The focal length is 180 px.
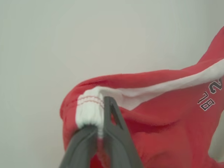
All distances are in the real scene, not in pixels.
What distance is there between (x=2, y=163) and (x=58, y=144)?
8.1 cm

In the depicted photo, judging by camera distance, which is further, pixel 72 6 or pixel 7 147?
pixel 72 6

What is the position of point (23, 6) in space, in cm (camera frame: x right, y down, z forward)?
(-11.6, -10.1, 23.3)

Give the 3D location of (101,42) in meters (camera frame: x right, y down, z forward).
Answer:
(-0.018, -0.070, 0.313)

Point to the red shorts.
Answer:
[168, 149]

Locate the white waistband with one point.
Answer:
(165,85)

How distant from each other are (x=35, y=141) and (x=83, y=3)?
223mm

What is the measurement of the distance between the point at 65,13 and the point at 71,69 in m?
0.08

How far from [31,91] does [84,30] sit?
126mm

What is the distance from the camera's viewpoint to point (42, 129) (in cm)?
25.7

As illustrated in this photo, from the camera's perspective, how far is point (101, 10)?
1.010ft

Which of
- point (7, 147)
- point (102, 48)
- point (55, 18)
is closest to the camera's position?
point (7, 147)

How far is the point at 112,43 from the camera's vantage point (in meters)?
0.33

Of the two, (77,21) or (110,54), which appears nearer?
(77,21)

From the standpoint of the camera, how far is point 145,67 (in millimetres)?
383

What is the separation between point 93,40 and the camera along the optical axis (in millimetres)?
302

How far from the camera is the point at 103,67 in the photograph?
31.8 cm

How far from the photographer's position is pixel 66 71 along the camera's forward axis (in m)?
0.28

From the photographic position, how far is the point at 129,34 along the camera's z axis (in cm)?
36.2
